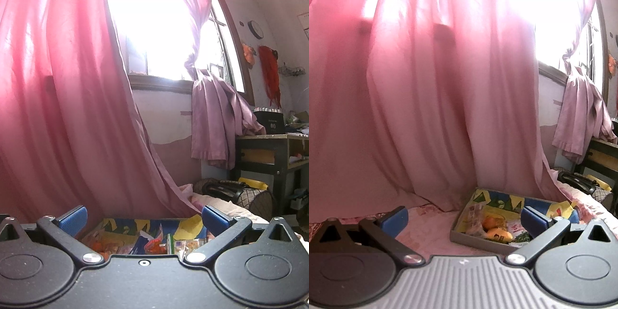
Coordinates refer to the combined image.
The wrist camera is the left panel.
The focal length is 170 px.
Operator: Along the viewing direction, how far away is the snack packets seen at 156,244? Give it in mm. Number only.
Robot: 369
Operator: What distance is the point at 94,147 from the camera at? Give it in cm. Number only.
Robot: 56.8
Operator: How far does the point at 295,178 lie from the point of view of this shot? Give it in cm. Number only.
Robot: 140.0
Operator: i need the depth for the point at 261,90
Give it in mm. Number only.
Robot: 1154
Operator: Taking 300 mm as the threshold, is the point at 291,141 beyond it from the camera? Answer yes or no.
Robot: Yes
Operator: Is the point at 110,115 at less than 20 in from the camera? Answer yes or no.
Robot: No
